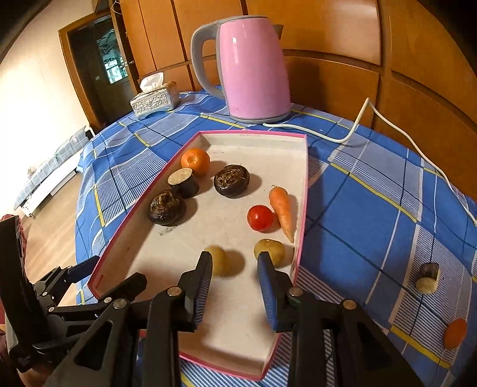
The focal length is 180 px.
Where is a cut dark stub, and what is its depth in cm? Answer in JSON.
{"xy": [184, 182], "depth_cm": 21.9}
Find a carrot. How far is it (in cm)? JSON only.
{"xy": [281, 207], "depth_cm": 18.2}
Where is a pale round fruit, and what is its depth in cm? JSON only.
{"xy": [219, 260], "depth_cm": 15.3}
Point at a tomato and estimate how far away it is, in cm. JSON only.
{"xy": [260, 217], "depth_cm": 17.3}
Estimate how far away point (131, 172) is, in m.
0.32
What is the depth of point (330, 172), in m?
0.23
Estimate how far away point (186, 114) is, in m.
0.48
